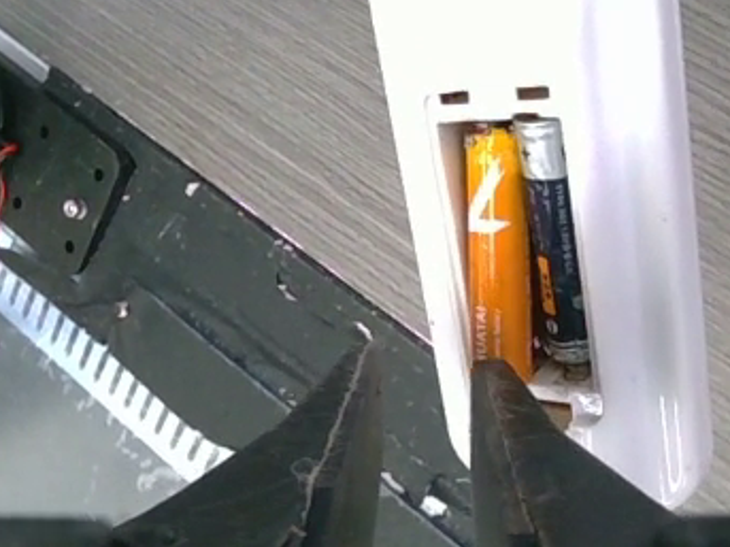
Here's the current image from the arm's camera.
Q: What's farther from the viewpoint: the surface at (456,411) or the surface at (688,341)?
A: It's the surface at (456,411).
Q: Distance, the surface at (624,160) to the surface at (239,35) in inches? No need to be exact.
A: Best guess: 12 in.
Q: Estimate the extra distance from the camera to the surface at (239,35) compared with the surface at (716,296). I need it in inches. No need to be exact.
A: Around 4 in, I think.
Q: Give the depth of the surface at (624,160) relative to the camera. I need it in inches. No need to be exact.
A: Maybe 5 in.
